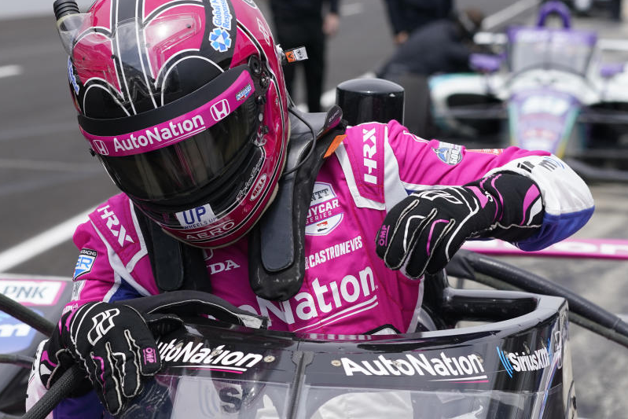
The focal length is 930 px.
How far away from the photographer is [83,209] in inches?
244

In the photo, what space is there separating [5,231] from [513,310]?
4221 mm

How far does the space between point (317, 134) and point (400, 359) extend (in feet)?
2.15

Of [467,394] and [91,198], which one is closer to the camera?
[467,394]

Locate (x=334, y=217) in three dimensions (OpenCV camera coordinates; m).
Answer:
(0.05, 0.02, 2.12)

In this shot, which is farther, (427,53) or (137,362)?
(427,53)

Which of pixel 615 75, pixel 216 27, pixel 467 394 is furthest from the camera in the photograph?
pixel 615 75

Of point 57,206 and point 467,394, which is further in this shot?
point 57,206

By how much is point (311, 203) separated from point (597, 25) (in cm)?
2421

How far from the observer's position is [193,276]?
2.10 meters

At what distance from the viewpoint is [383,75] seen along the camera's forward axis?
7.33m

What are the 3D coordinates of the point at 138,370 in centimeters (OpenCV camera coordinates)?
(-31, 29, 166)

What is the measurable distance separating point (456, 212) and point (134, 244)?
0.76 metres

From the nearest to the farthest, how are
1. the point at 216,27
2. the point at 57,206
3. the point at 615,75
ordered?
1. the point at 216,27
2. the point at 57,206
3. the point at 615,75

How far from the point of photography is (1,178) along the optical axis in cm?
694

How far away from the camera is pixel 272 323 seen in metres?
2.11

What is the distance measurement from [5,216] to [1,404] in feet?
12.3

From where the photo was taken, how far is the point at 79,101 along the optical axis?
1.90 metres

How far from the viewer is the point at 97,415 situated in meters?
1.95

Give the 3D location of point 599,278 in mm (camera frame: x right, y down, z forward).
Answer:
(1567, 380, 5097)

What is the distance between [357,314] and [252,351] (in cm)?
45

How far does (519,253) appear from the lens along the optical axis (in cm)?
295

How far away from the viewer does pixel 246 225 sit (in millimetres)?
2043
